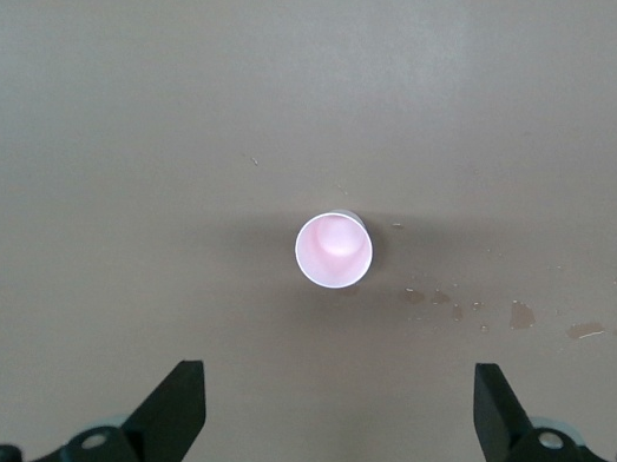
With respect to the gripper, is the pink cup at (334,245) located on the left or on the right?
Hmm, left.

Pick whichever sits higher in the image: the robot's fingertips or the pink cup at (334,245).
The pink cup at (334,245) is higher in the image.

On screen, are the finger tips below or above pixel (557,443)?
The finger tips appear above pixel (557,443) in the photo.

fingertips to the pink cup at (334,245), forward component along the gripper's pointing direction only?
About 36.1 centimetres along the axis.

